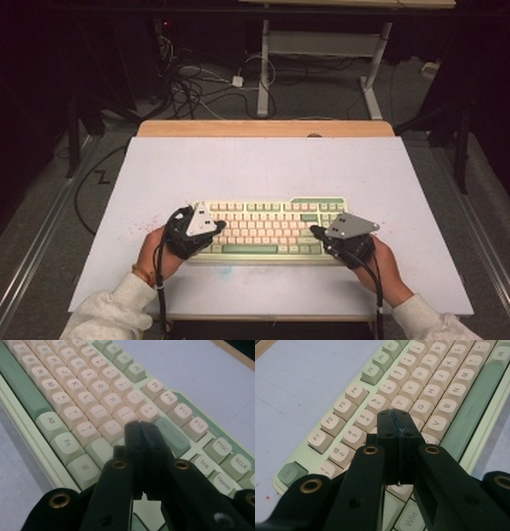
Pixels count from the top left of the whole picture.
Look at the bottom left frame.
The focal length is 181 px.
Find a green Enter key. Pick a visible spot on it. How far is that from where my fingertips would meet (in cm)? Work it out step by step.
Where the fingertips would meet: pixel (139, 441), depth: about 11.2 cm
Green Enter key: pixel (171, 435), depth: about 15.2 cm
Forward = object depth - fingertip depth = 15.2 - 11.2 = 4.0 cm
Right of the fingertips: about 3.0 cm
Down from the fingertips: about -0.3 cm
Distance = sqrt(forward^2 + right^2 + down^2) = sqrt(4.0^2 + 3.0^2 + (-0.3)^2) = 5.0 cm
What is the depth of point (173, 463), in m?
0.07
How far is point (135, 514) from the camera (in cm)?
12.1
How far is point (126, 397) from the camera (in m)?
0.17
